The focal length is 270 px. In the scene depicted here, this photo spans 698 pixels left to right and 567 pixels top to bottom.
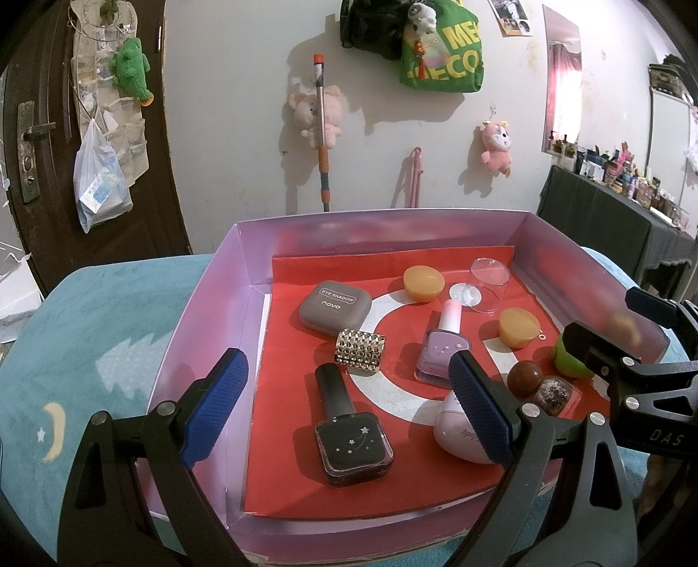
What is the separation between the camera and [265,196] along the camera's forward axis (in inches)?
42.50

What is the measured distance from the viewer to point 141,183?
0.74 m

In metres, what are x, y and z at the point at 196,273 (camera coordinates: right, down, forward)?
(-0.172, -0.006, 0.277)

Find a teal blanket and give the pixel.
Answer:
(87,314)

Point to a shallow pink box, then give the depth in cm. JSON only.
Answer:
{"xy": [204, 314], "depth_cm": 14.4}

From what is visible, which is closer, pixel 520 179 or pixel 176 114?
pixel 176 114

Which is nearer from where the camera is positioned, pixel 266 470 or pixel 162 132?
pixel 266 470

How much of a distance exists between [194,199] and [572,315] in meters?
1.31

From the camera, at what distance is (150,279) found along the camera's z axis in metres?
0.27

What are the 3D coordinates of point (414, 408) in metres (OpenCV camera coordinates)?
(0.042, 0.080, 0.149)

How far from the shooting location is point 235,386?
0.10 metres

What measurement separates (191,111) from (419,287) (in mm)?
1156

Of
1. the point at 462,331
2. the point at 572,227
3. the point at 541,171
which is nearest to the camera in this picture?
the point at 462,331

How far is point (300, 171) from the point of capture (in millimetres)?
1030

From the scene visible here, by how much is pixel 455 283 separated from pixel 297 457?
0.676ft

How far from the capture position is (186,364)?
0.11 metres

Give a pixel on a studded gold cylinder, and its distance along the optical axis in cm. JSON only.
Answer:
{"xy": [360, 351], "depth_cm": 16.7}

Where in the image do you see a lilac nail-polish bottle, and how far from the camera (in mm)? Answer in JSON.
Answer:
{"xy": [444, 344], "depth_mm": 167}

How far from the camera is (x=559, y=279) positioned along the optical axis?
0.21m

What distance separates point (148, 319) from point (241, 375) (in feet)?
0.60

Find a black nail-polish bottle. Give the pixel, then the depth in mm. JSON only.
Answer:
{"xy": [353, 441], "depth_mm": 112}

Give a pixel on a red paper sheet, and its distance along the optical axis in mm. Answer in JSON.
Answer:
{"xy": [305, 470], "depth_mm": 116}

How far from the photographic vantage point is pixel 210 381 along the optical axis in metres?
0.08
